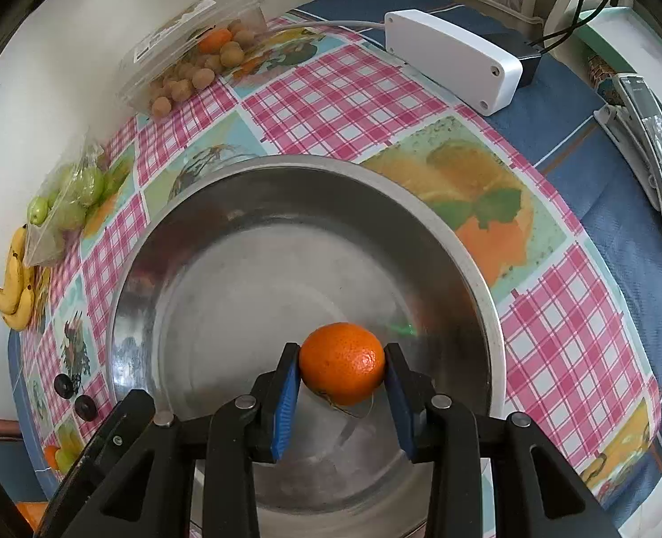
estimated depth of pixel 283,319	15 centimeters.
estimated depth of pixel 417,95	17 centimeters.
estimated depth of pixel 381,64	18 centimeters.
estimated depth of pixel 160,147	22 centimeters.
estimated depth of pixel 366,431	12 centimeters.
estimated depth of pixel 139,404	11 centimeters.
